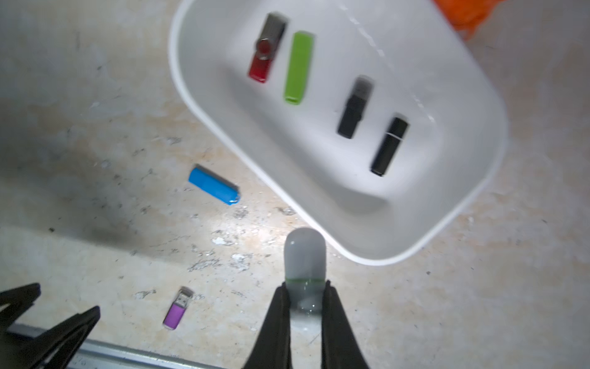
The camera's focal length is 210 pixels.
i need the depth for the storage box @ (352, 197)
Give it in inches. 9.0 in.
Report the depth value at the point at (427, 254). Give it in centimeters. Estimated at 24.7 cm.
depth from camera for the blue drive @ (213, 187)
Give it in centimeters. Maybe 22.0 cm.
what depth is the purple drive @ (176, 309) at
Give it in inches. 10.0 in or so.
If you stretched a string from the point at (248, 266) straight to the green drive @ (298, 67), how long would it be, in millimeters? Roughly 208 mm.
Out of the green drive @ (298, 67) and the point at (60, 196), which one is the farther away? My answer is the point at (60, 196).
